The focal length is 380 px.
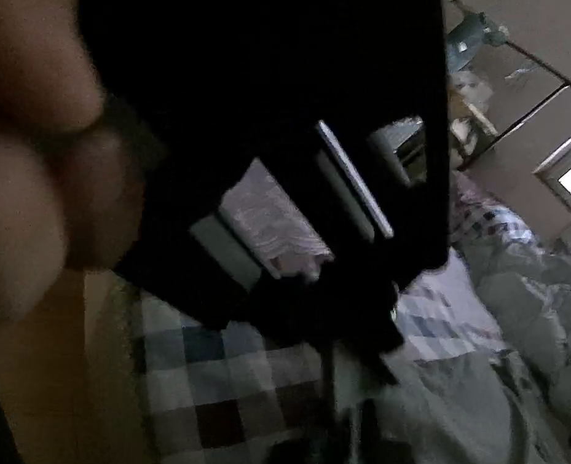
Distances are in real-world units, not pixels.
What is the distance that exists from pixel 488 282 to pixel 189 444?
763mm

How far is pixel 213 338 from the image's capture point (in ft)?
0.68

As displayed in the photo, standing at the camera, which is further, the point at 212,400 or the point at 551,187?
the point at 551,187

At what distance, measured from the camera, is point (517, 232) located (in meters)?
0.94

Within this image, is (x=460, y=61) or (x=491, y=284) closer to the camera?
(x=491, y=284)

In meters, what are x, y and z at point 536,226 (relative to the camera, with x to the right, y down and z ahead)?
(1.045, -0.072, 1.347)

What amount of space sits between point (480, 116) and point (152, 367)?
5.174 ft

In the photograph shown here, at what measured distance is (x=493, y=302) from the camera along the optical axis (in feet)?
2.26

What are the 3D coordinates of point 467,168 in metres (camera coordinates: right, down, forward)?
(0.773, -0.310, 1.505)

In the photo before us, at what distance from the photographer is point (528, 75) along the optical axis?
1441 millimetres

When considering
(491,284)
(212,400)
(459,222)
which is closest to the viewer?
(212,400)

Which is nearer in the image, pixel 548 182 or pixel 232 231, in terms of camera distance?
pixel 232 231

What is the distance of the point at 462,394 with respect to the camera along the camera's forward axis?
0.22m

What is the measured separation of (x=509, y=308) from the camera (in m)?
0.66

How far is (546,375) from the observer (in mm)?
531

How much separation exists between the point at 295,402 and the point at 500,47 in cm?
199.6

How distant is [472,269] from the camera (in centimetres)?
87.6

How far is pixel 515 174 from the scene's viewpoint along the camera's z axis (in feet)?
4.86

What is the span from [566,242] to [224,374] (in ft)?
4.69

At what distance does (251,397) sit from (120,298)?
3.94 inches

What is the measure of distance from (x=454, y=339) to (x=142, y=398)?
260 mm

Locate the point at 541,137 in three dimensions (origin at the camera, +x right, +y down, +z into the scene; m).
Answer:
(1.152, -0.513, 1.440)

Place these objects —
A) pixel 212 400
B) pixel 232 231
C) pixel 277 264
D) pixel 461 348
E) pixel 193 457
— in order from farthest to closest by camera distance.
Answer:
pixel 461 348 → pixel 277 264 → pixel 212 400 → pixel 193 457 → pixel 232 231
